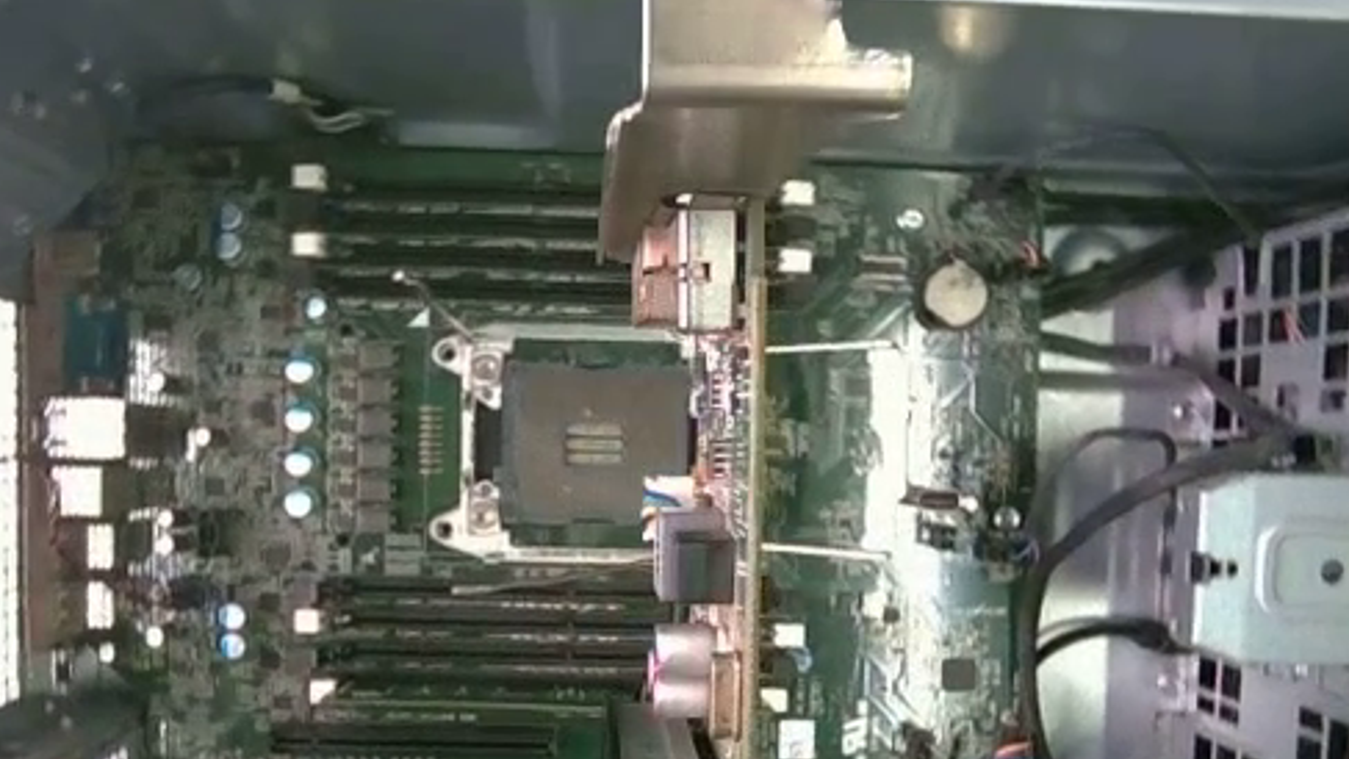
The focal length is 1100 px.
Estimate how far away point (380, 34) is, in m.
0.235
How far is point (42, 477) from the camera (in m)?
0.315
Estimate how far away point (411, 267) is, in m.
0.341
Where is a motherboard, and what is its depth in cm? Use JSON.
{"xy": [427, 430], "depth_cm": 34.5}
